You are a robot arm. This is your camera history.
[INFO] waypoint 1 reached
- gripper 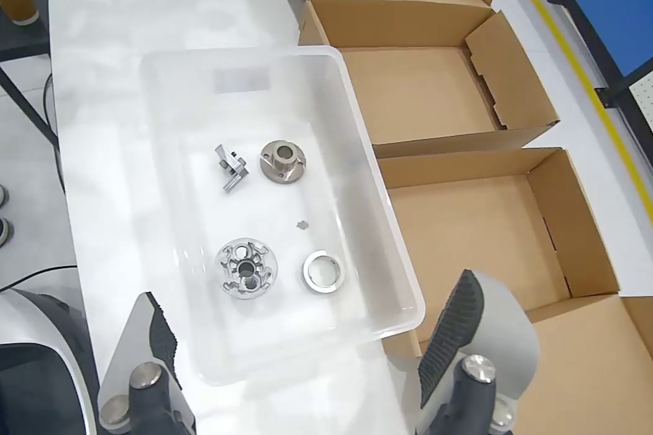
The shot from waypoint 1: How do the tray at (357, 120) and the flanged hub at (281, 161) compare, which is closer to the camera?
Closer: the tray
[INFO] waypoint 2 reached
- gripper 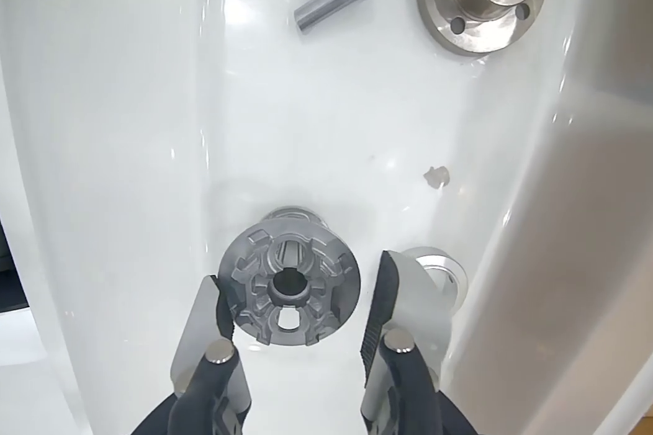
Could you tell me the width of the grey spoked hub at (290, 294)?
Looks like 2.0 inches.
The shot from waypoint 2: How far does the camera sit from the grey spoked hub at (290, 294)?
Approximately 4.6 inches.
